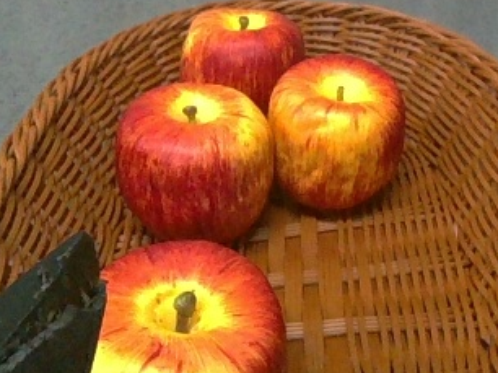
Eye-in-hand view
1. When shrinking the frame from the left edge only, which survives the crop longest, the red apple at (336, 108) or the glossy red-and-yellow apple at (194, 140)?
the red apple
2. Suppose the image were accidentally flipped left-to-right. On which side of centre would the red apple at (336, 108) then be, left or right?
left
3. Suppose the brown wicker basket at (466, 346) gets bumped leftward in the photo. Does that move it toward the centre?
yes
